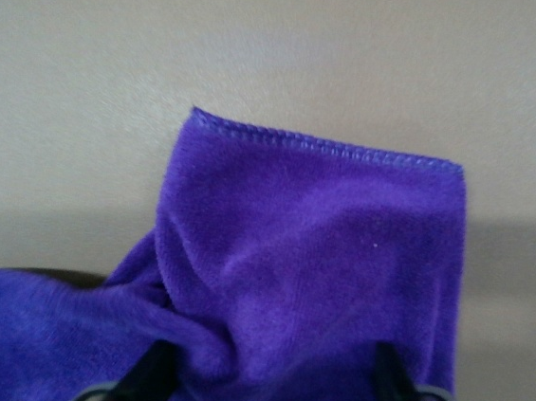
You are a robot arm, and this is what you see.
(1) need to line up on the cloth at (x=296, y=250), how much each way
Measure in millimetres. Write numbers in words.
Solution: right nine millimetres / up fifty-two millimetres
